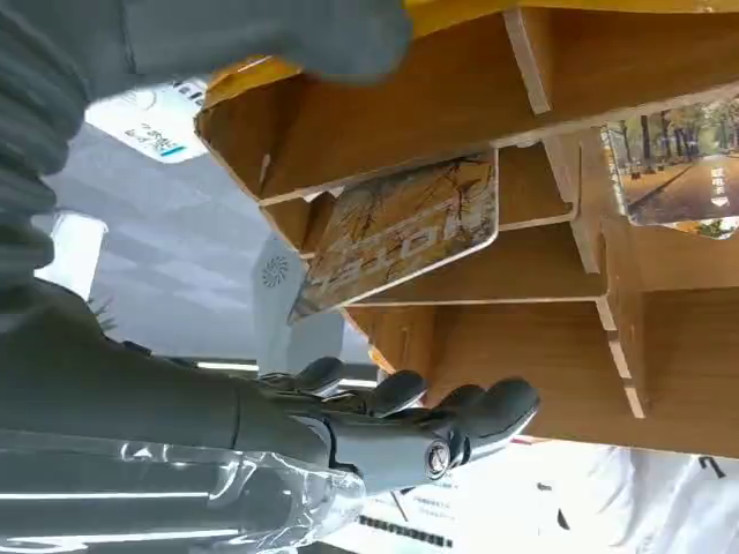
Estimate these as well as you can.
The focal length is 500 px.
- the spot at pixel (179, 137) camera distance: 23 centimeters
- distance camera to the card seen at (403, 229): 12 centimeters
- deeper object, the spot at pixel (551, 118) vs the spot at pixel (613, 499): The spot at pixel (613, 499)
